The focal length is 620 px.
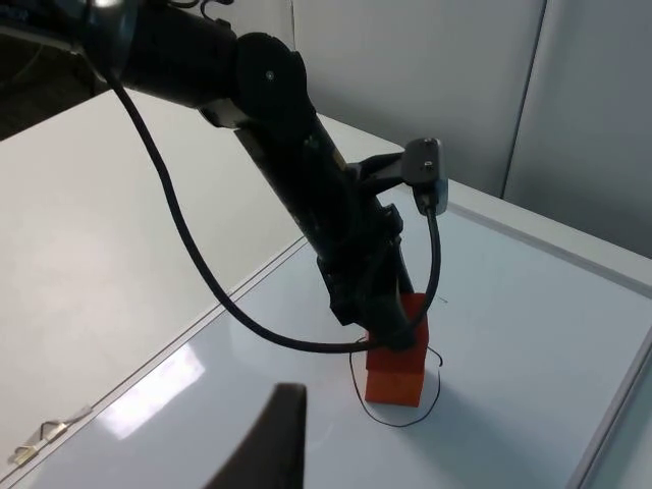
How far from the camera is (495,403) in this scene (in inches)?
22.45

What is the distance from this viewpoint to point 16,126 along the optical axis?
236.2 centimetres

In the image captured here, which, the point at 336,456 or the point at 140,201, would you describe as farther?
the point at 140,201

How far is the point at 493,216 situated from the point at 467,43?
0.22m

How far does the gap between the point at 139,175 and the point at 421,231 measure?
15.49 inches

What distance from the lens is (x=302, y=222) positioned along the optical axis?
0.44 metres

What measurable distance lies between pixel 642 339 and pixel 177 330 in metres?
0.47

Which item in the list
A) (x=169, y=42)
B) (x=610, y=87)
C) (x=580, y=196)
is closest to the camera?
(x=169, y=42)

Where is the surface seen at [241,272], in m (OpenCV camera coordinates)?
(-0.095, 0.012, 0.711)

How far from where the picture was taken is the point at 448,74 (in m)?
0.83

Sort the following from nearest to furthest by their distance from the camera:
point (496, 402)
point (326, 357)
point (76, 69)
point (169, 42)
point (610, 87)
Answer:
1. point (169, 42)
2. point (496, 402)
3. point (326, 357)
4. point (610, 87)
5. point (76, 69)

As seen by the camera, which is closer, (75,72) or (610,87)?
(610,87)

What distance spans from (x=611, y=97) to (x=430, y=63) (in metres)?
0.24

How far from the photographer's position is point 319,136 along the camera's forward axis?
41.0 centimetres

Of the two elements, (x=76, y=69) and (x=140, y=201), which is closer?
(x=140, y=201)

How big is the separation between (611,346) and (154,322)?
46.5 centimetres

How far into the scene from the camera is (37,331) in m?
0.65

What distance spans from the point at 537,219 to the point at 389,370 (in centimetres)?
34.2

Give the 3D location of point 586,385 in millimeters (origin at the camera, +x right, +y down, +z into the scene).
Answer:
(244, 115, 585)

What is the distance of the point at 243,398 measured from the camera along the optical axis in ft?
1.90

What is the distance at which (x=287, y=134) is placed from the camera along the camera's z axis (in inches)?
15.50

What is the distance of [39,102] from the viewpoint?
2.50 meters

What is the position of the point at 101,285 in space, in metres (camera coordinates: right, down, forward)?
(-0.250, 0.026, 0.698)
